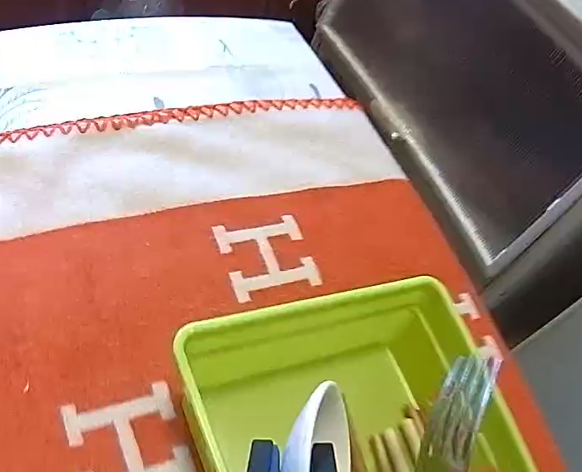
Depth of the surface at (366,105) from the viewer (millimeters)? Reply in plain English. Approximately 817 millimeters.
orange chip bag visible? No
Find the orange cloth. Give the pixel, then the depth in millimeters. (41,327), 195 millimeters
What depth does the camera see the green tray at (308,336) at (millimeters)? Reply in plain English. It's roughly 202 millimeters from the lens.
